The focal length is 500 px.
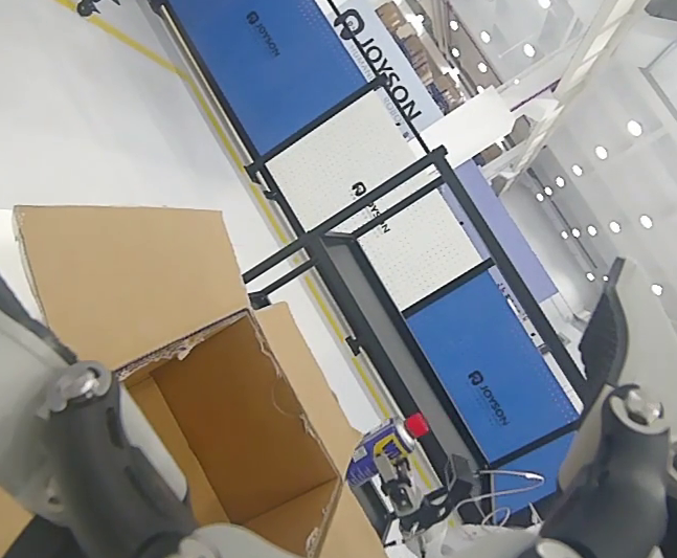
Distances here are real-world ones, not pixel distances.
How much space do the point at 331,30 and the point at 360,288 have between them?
2615 millimetres

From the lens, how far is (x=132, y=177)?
208.6 cm

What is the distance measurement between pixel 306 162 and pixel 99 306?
3045 millimetres

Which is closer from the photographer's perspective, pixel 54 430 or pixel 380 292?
pixel 54 430

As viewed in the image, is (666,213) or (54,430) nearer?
(54,430)

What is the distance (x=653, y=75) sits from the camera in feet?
16.65

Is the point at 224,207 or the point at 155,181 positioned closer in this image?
the point at 155,181

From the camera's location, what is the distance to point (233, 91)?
342.8cm

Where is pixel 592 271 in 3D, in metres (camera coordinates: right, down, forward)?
(3.265, -0.086, 6.238)

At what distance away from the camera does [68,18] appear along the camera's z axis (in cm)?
231.7

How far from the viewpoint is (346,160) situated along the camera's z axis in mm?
3212

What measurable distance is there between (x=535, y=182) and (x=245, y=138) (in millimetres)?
4420

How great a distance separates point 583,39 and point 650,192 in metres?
2.29

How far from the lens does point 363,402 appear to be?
302.9 cm

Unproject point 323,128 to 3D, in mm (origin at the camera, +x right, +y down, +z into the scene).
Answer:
(-98, -990, 3252)

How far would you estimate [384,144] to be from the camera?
123.55 inches

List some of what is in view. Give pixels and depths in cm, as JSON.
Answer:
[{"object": "box", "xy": [230, 395], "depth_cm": 61.3}]

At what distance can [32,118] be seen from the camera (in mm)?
1704
